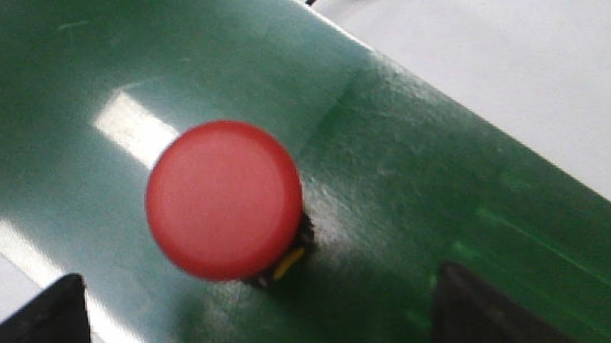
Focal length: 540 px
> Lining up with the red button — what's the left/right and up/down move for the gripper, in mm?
Left 10 mm; up 25 mm.
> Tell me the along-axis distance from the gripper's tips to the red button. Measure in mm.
7 mm.
